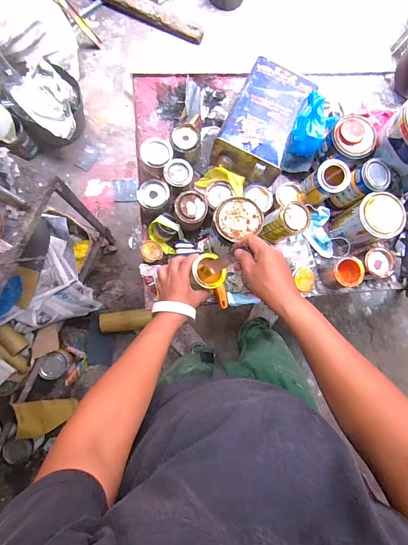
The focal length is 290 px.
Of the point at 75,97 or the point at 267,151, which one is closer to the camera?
the point at 267,151

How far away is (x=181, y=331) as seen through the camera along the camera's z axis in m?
1.360

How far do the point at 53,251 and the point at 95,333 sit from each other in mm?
425

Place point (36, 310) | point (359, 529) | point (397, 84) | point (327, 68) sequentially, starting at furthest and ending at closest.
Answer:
1. point (327, 68)
2. point (36, 310)
3. point (397, 84)
4. point (359, 529)

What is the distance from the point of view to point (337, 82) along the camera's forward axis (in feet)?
2.774

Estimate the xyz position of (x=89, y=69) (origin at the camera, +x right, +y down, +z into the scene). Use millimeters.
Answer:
(-610, -1076, 1562)

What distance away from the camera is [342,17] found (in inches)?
69.61

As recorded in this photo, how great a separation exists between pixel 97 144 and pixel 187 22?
33.03 inches

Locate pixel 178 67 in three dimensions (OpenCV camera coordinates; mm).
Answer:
(-142, -1150, 1649)

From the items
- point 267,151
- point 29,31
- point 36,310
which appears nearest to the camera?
point 267,151

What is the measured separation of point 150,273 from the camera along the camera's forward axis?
2.299 ft

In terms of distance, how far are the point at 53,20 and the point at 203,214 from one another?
1.382 m

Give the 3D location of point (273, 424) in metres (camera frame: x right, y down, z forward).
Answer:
(0.080, 0.173, 0.335)

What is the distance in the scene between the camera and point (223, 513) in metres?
0.238

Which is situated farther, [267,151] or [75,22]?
[75,22]

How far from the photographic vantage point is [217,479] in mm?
271

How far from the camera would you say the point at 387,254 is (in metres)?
0.709

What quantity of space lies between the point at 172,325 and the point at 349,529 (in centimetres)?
36.9

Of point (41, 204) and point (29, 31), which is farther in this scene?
point (29, 31)

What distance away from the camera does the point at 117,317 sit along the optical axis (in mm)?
1347

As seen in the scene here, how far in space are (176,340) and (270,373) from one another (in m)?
0.773

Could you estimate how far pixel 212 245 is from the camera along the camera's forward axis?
700 mm

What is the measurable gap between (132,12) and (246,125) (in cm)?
145.0
